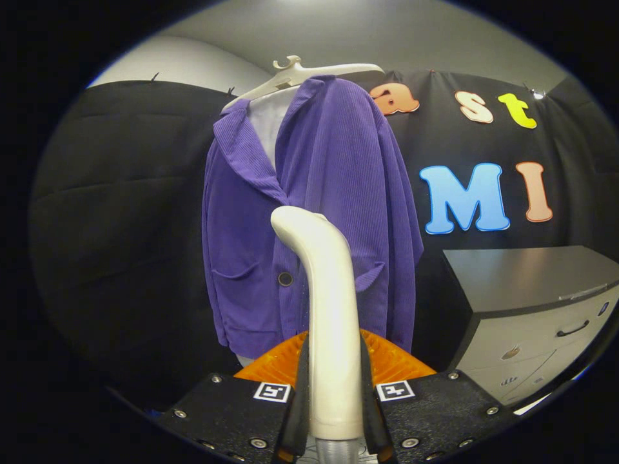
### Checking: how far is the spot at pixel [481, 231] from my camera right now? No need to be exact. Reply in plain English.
The range from the camera to the spot at pixel [481, 231] is 63 cm.

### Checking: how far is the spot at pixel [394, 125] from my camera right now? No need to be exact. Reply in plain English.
The range from the camera to the spot at pixel [394, 125] is 76 cm.

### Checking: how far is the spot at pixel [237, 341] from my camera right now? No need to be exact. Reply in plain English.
The range from the camera to the spot at pixel [237, 341] is 34 cm.

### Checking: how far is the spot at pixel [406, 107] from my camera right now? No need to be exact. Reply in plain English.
The range from the camera to the spot at pixel [406, 107] is 72 cm.

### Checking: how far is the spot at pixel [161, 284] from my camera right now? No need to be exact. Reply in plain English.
The range from the camera to the spot at pixel [161, 284] is 65 cm.

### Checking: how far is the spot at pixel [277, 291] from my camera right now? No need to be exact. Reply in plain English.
The range from the camera to the spot at pixel [277, 291] is 30 cm.

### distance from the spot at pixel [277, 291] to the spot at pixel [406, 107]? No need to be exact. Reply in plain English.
distance from the spot at pixel [277, 291] to the spot at pixel [406, 107] is roughly 98 cm

